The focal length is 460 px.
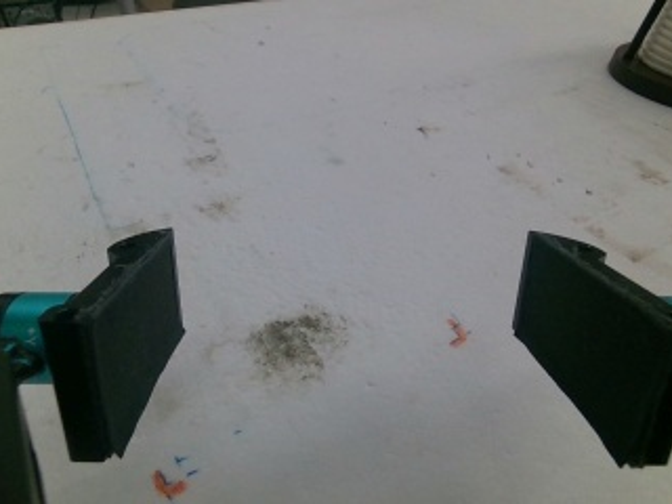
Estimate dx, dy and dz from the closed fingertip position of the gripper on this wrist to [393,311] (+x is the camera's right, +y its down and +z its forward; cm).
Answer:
(1.7, 1.4, 4.3)

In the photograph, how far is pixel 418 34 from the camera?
0.38 m

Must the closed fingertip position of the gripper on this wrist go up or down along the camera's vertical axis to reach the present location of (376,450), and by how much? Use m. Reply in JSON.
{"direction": "down", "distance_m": 0.046}

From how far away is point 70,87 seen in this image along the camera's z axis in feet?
0.84

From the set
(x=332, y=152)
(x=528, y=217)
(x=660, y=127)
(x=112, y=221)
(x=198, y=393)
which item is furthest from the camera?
(x=660, y=127)

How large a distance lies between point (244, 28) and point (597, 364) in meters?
0.36

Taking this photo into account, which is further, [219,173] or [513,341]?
[219,173]

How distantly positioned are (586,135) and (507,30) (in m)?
0.19

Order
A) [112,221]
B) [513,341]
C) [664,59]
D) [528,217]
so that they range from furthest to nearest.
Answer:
[664,59]
[528,217]
[112,221]
[513,341]

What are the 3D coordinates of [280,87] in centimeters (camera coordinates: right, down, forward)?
(-3.5, -10.2, 27.9)

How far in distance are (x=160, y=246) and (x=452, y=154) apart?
18.3 centimetres

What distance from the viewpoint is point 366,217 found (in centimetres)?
19.3

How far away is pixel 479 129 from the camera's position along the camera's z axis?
26.1cm

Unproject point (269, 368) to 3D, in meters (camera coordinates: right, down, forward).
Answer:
(-0.020, 0.035, 0.135)

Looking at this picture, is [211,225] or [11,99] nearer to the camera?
[211,225]

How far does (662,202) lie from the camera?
224mm

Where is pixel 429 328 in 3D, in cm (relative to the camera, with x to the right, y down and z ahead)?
(3.1, 2.5, 15.3)

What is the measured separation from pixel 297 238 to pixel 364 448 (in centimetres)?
8.5

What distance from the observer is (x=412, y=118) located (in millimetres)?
264

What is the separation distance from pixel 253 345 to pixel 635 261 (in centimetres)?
15.6

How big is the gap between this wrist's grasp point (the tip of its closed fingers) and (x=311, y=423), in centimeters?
4.3

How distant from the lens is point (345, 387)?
0.13 m

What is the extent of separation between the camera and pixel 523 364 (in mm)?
146

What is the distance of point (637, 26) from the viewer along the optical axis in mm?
446

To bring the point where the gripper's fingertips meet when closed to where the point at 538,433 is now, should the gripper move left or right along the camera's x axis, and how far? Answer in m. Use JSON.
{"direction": "right", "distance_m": 0.053}

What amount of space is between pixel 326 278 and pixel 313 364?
0.04 metres

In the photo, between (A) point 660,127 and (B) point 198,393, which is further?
(A) point 660,127
